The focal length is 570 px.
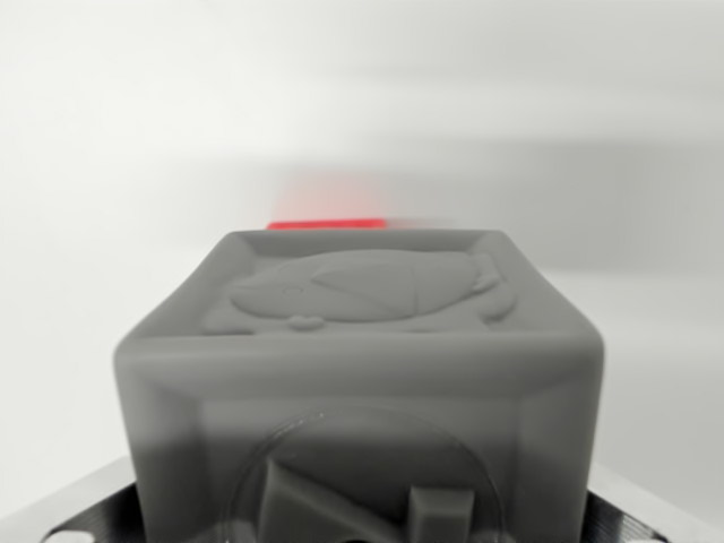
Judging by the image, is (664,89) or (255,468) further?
(664,89)

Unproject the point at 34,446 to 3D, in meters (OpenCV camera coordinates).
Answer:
(-0.176, 0.090, 0.302)

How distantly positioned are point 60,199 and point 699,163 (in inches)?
11.42

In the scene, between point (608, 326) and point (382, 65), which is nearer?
point (382, 65)

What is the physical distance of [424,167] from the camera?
26.0cm

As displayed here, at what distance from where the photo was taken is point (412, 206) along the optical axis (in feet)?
0.869

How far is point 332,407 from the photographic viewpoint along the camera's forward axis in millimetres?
75

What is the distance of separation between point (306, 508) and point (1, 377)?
279mm

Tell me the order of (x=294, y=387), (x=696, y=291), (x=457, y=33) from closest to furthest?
(x=294, y=387) → (x=457, y=33) → (x=696, y=291)

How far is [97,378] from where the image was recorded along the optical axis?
0.291 metres

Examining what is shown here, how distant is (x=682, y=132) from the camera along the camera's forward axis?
10.01 inches

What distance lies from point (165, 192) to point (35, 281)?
79 mm

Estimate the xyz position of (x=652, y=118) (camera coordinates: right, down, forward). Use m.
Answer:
(0.123, -0.068, 0.253)

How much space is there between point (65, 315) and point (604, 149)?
0.265 metres

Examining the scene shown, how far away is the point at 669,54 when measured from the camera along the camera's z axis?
0.805 feet

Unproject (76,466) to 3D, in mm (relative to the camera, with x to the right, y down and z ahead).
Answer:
(-155, 102, 305)

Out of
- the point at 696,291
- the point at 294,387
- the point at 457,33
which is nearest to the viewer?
the point at 294,387

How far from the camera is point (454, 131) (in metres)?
0.255

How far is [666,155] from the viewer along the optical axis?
0.257 metres

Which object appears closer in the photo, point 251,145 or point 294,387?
point 294,387

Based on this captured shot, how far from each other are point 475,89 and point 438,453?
205mm

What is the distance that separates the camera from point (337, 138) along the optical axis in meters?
0.257

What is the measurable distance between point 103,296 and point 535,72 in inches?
8.84
